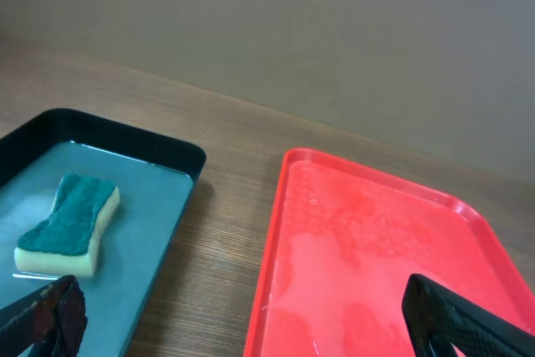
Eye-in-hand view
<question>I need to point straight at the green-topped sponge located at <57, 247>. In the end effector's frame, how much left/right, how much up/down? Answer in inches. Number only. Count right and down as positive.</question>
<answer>(-5.4, +3.1)</answer>
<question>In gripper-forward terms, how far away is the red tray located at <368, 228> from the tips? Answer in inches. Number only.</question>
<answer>10.1</answer>
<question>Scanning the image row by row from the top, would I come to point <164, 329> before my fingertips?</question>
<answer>no</answer>
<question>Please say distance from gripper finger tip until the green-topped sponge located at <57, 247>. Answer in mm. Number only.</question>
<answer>198</answer>
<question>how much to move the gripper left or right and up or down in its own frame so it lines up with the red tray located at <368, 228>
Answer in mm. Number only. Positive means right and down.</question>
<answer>(+151, +154)</answer>
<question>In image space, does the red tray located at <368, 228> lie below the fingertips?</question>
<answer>no</answer>
